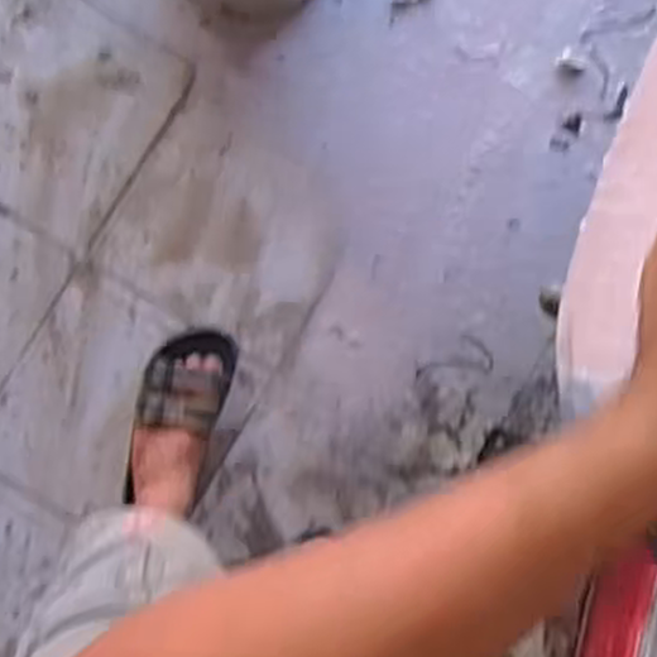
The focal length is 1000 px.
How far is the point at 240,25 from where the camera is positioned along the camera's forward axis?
1317mm

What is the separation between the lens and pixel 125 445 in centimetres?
131.1

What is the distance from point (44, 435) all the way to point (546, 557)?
107.2cm

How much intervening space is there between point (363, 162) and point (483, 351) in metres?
0.302

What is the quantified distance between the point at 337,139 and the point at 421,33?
0.605 ft

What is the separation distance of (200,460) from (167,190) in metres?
0.356

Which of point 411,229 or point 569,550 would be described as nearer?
point 569,550

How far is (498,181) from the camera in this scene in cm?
134.4

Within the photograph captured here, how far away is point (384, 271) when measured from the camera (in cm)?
134.4

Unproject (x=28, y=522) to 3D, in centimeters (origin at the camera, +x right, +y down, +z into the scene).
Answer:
(-38.6, 24.8, 132.9)

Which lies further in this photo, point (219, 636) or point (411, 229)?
point (411, 229)

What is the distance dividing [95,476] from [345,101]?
0.587 metres

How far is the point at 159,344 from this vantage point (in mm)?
1319

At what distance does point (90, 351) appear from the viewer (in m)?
1.335

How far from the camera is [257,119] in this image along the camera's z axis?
1.334 metres

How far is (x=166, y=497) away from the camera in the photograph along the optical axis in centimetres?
124.9

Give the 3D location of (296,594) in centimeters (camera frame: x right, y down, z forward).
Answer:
(-1.1, 9.1, 35.5)

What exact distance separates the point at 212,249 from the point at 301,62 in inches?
10.86

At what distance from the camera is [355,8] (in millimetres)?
1310

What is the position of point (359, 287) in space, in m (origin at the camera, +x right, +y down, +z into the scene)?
(0.042, -0.056, 1.344)

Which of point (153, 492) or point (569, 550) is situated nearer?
point (569, 550)
